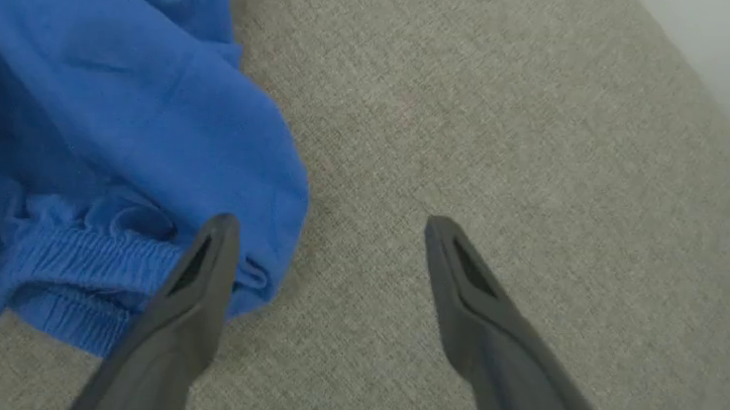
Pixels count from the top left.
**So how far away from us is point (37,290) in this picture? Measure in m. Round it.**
About 0.15 meters.

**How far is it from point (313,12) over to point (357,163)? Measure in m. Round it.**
About 0.07 meters.

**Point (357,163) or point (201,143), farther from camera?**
Point (357,163).

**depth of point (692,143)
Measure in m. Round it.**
About 0.29 meters.

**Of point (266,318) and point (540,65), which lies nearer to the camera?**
Point (266,318).

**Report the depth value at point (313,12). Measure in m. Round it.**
About 0.21 meters.

